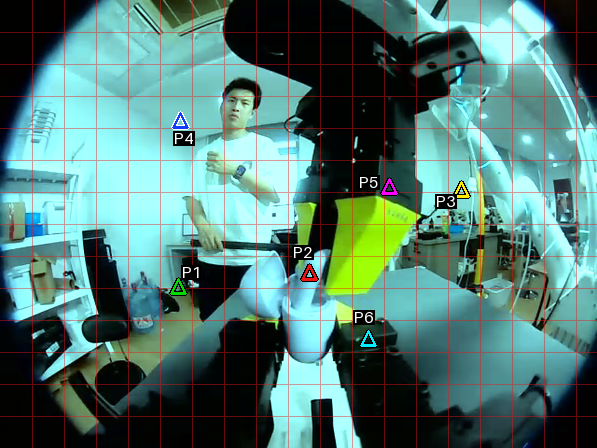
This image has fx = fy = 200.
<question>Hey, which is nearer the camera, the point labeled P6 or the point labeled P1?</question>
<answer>the point labeled P6</answer>
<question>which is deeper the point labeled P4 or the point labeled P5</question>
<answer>the point labeled P4</answer>
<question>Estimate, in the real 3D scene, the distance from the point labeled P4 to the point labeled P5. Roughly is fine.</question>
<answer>132 inches</answer>
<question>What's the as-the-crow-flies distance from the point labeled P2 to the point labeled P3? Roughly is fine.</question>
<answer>141 inches</answer>
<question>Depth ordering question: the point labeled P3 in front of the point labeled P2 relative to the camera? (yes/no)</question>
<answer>no</answer>
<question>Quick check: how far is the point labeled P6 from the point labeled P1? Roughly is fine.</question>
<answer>125 inches</answer>
